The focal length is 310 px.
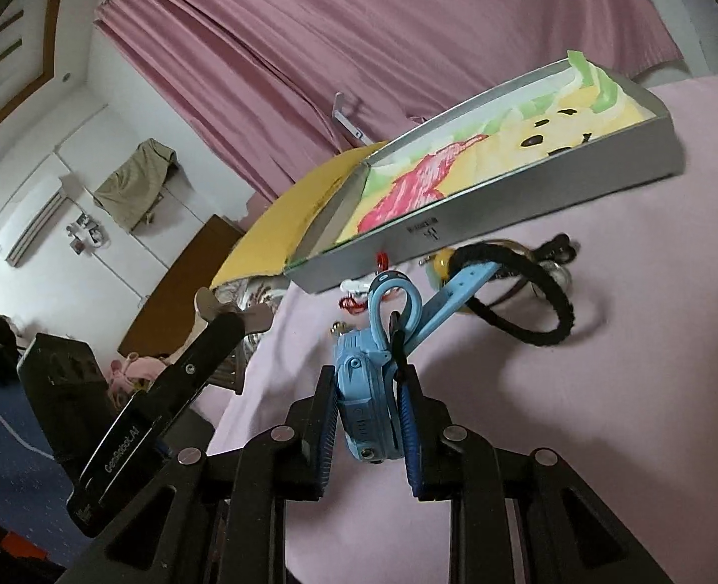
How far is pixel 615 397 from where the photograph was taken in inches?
3.14

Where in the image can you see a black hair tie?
[537, 310]

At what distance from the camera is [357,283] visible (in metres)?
0.255

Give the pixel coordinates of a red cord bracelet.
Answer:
(354, 305)

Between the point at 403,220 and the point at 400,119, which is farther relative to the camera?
the point at 400,119

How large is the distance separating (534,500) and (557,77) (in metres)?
0.403

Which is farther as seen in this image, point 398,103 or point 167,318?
point 167,318

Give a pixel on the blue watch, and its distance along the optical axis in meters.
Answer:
(364, 400), 0.093 meters

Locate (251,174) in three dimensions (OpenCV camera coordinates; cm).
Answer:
(-74.2, -81.3, 192.1)

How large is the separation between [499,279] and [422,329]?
7.5 cm

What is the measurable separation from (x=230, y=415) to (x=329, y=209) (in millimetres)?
273

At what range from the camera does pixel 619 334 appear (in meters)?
0.092

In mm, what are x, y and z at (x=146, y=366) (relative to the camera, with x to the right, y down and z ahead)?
(-1308, 453, 1523)

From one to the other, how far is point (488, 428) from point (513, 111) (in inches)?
13.59

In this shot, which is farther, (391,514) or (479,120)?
(479,120)

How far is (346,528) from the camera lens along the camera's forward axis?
0.391 feet

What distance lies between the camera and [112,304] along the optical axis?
1816 millimetres

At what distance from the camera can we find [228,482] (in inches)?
2.39

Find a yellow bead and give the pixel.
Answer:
(443, 261)

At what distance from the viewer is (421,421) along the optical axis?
0.261 ft

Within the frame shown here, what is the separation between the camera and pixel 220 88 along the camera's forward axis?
1384 mm
